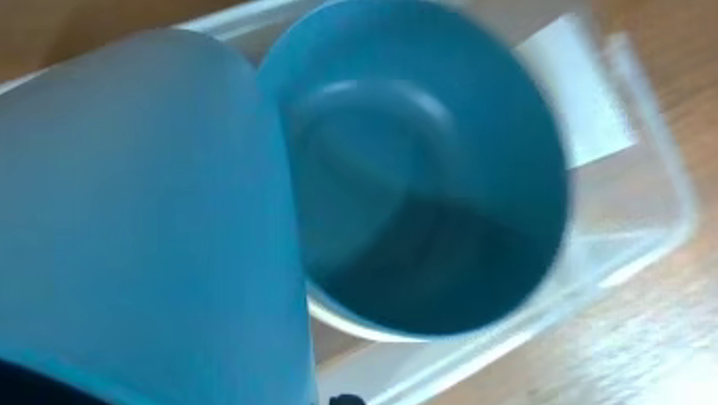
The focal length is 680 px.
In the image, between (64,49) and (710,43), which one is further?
(710,43)

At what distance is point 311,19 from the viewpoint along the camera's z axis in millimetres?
311

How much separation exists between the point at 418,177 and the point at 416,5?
0.318 ft

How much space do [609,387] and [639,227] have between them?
4.73 inches

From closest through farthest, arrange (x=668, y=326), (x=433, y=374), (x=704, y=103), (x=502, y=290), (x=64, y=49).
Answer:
1. (x=433, y=374)
2. (x=502, y=290)
3. (x=64, y=49)
4. (x=668, y=326)
5. (x=704, y=103)

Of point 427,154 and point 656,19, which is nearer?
point 427,154

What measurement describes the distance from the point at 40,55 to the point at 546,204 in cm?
28.2

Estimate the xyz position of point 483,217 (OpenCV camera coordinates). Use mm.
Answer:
(67, 8, 375)

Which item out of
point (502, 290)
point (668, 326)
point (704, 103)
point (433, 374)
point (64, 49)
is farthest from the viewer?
point (704, 103)

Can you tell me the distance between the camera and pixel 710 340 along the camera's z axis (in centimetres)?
46.9

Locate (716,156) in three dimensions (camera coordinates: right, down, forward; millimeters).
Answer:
(258, -34, 502)

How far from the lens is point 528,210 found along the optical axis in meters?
0.358

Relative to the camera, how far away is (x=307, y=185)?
366mm

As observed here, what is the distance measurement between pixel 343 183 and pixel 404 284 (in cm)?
6.4

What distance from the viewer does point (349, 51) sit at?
1.166 ft

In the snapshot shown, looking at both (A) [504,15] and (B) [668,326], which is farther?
(B) [668,326]

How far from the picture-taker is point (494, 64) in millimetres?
358

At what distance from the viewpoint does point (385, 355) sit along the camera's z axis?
1.279ft

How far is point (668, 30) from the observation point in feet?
1.678

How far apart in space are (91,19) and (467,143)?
224 millimetres

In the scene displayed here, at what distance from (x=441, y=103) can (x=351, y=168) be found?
0.063m

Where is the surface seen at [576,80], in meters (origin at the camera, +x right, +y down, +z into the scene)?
(0.119, -0.067, 0.380)

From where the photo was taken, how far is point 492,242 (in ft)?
1.197
